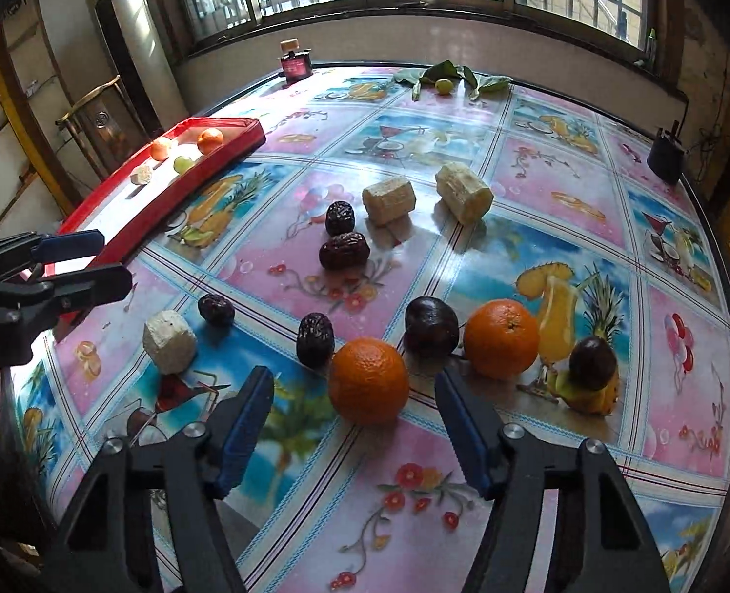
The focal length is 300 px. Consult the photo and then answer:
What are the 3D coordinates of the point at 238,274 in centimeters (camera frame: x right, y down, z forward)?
(-8.5, -1.5, 18.9)

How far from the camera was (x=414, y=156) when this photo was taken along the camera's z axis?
245 millimetres

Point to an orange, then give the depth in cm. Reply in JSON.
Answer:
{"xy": [369, 381], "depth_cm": 11.0}

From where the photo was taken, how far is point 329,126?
0.303 metres

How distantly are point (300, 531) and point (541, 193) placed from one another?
27.9 centimetres

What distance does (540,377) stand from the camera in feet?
0.430

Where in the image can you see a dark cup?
[666, 155]

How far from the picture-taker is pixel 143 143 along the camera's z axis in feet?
4.098

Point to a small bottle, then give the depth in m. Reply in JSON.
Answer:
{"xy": [296, 65], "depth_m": 0.441}

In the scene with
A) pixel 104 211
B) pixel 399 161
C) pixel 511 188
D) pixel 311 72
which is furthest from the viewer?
pixel 311 72

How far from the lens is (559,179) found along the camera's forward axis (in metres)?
0.218

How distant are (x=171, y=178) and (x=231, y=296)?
235 millimetres

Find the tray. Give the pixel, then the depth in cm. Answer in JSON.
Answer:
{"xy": [171, 194], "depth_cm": 23.0}

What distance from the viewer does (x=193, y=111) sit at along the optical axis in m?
1.530

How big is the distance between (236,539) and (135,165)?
47.5cm

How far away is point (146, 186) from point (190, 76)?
1801 mm

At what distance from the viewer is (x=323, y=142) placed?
0.918ft

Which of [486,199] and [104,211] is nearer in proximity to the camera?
[486,199]

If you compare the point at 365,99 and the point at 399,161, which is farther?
the point at 365,99

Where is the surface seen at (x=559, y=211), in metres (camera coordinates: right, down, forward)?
(0.154, -0.066, 0.194)

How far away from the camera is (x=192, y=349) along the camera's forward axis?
0.151m
